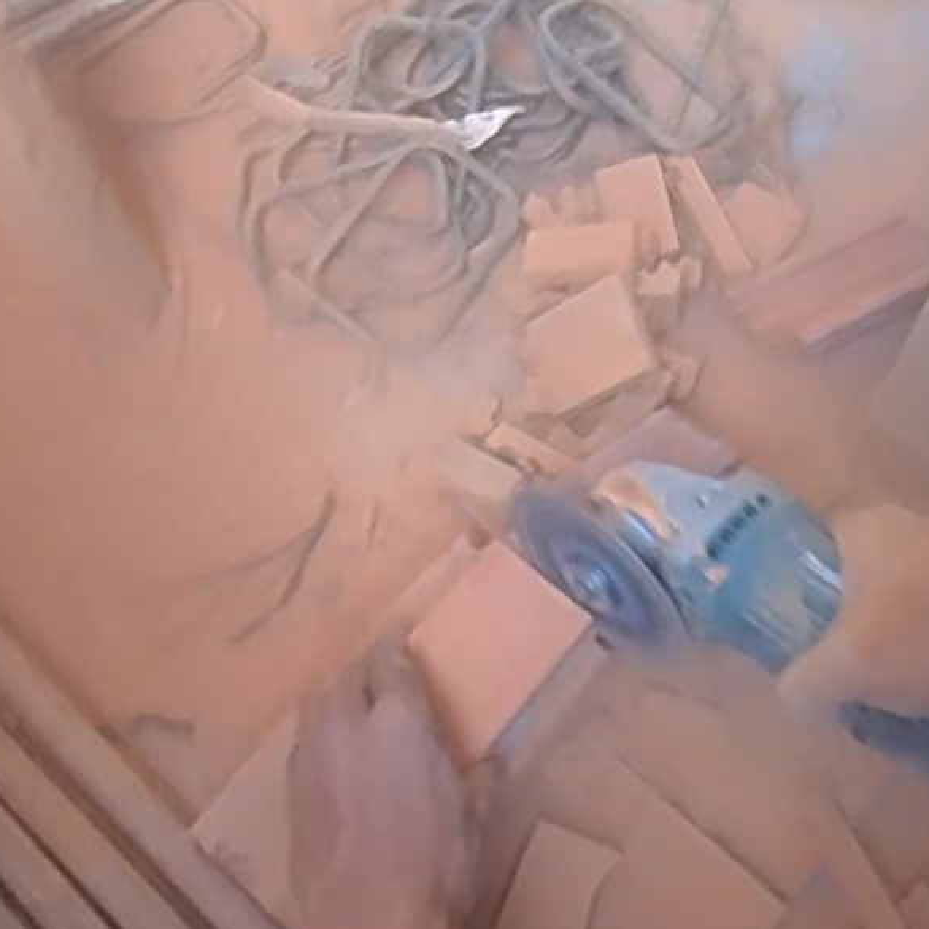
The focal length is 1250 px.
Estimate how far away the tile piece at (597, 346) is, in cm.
69.0
